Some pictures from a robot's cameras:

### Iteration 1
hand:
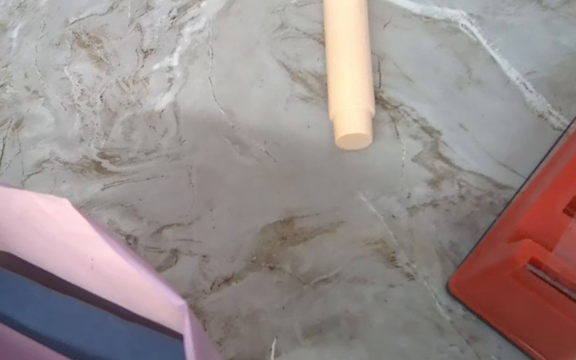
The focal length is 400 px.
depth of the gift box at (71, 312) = 0.14 meters

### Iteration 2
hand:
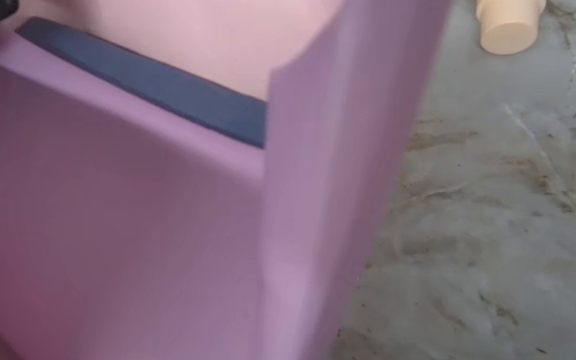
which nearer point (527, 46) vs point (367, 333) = point (367, 333)

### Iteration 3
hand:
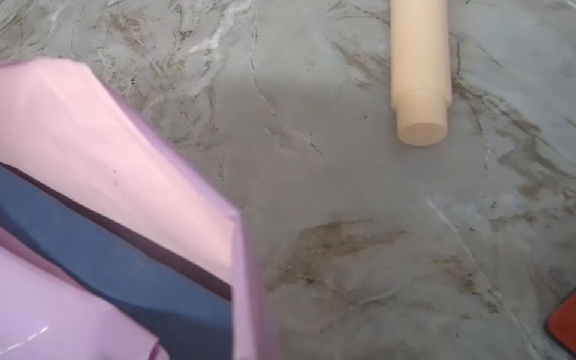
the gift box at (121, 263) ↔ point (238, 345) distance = 0.06 meters
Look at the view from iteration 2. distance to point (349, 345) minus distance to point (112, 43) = 0.08 meters
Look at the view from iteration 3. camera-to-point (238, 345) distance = 0.08 meters
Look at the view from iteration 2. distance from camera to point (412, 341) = 0.20 meters
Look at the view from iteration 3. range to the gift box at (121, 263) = 0.11 meters
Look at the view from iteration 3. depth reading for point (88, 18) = 0.38 meters
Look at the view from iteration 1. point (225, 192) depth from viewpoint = 0.30 meters
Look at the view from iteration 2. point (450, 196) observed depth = 0.23 meters
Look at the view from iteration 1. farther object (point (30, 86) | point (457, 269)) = point (30, 86)
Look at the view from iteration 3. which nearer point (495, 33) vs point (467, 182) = point (467, 182)
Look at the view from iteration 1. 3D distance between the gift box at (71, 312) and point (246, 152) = 0.20 meters
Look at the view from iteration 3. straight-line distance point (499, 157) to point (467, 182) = 0.02 meters
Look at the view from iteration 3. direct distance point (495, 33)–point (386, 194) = 0.13 meters
